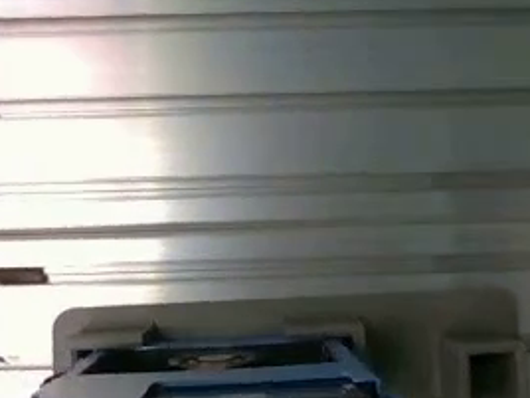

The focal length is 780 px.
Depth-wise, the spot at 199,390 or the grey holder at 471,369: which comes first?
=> the spot at 199,390
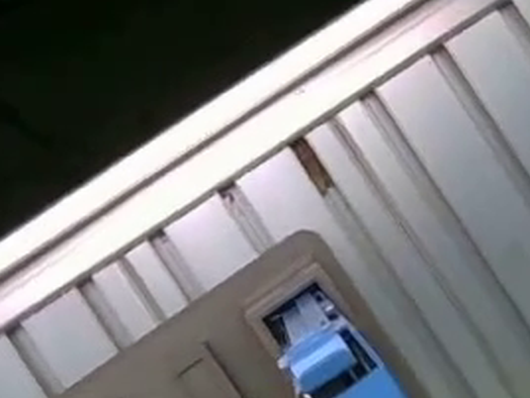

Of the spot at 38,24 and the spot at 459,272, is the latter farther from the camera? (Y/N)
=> N
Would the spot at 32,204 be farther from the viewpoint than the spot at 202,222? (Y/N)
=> Y
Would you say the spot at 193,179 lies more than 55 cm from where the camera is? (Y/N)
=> N
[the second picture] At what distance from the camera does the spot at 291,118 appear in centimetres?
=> about 36.8 cm
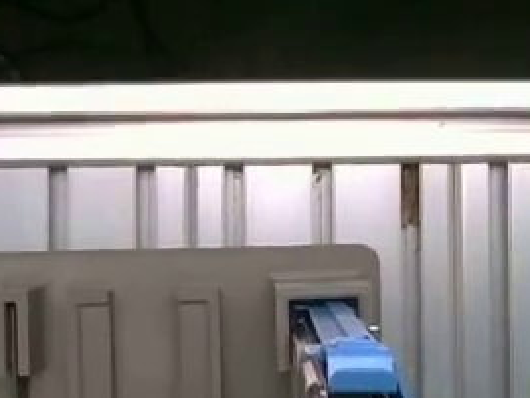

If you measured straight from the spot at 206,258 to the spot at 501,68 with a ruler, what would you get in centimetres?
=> about 93.7 cm
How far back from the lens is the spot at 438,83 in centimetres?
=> about 35.0 cm
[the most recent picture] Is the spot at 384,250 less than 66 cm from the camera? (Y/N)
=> Y
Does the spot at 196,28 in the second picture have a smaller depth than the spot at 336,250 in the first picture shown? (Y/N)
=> N
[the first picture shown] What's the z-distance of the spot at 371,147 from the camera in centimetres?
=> about 37.4 cm
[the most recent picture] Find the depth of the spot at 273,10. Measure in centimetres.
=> about 116.7 cm
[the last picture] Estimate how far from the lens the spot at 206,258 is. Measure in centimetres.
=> about 34.3 cm
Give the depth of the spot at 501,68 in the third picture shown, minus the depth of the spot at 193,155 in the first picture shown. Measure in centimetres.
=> 79.7 cm
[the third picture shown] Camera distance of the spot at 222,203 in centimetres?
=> about 35.2 cm
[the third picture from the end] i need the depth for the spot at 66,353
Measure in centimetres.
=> about 36.1 cm
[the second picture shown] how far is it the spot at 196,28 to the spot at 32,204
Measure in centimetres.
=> about 36.2 cm
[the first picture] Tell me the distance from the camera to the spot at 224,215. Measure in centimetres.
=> about 37.2 cm
